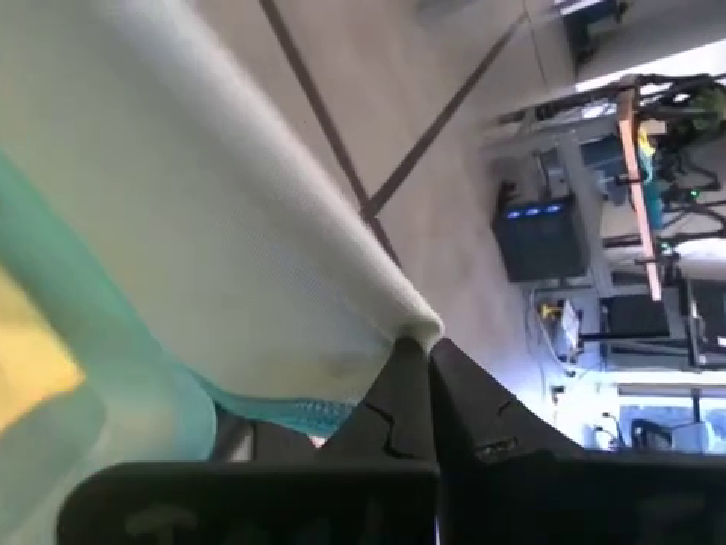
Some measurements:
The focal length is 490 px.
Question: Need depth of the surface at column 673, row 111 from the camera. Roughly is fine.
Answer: 2.9 meters

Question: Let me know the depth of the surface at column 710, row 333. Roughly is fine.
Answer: 3.4 meters

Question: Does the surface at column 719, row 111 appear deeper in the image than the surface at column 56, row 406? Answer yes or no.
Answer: yes

